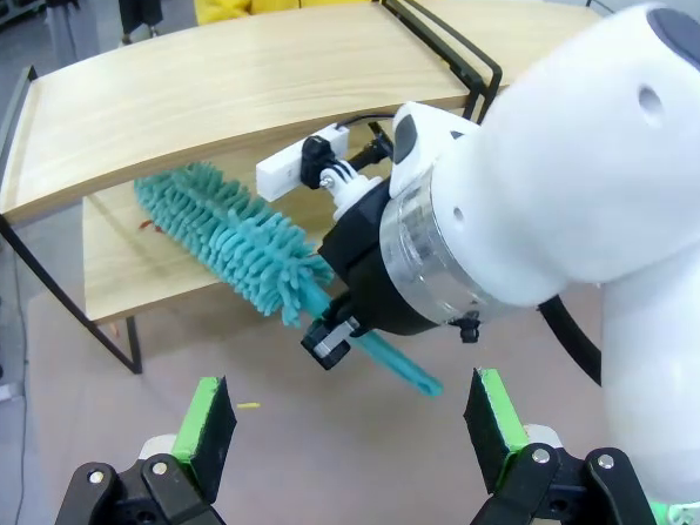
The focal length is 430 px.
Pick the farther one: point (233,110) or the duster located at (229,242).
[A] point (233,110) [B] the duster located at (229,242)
B
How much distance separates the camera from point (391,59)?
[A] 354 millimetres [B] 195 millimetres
A
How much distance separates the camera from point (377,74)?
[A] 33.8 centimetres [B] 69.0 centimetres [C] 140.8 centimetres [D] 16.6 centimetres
A
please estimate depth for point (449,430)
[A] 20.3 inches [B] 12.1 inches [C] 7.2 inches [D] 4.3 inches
A
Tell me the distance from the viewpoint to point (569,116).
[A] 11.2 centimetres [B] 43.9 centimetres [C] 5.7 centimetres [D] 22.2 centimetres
A
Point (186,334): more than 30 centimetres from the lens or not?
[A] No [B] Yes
B
